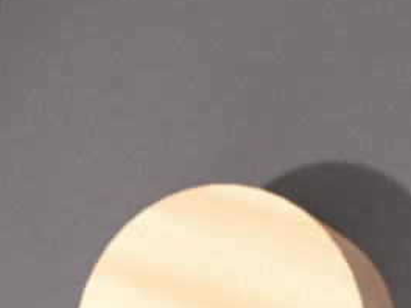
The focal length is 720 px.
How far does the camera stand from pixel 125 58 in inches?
4.93

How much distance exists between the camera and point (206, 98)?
11.8 centimetres

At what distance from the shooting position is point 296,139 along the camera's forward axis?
0.111m

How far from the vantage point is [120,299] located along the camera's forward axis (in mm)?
82

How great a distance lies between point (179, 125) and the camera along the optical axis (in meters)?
0.119

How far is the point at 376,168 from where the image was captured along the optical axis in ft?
0.347

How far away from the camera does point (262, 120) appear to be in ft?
0.374

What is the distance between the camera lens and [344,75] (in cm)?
11.1
